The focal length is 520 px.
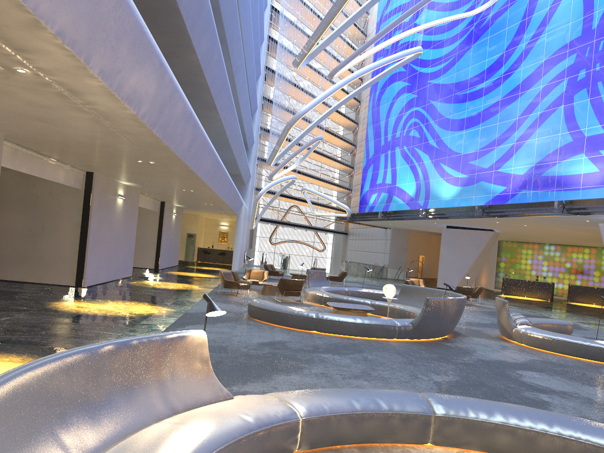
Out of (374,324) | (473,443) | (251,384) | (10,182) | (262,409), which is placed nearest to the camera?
(262,409)

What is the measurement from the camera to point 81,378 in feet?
11.1

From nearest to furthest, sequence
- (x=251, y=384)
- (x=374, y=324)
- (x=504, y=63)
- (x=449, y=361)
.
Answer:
(x=251, y=384) < (x=449, y=361) < (x=374, y=324) < (x=504, y=63)

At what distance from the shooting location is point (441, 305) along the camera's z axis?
37.4 feet

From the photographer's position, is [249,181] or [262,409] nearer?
[262,409]

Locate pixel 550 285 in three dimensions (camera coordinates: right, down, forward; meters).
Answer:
(15.35, 2.56, 32.36)

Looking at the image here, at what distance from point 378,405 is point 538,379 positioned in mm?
4918

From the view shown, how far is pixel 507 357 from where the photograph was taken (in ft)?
34.0

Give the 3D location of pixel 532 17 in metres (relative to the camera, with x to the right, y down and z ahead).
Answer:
(11.54, -11.34, 26.13)

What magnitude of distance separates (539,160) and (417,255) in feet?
79.4

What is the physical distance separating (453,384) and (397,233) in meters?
39.9

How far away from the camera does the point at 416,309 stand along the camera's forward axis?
560 inches

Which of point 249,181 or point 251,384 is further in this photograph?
point 249,181

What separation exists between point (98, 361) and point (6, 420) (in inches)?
39.0

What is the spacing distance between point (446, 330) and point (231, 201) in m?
15.5

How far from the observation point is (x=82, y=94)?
659 cm

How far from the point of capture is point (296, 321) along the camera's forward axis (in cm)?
1121

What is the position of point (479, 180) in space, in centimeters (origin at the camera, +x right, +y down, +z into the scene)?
(978, -350, 2874)

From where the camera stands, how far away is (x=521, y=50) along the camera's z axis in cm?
2670

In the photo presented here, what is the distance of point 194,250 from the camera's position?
3847cm

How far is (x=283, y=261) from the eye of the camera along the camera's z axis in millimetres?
39424

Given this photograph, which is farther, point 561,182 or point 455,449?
point 561,182

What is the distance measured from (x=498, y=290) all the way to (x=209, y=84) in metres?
29.2
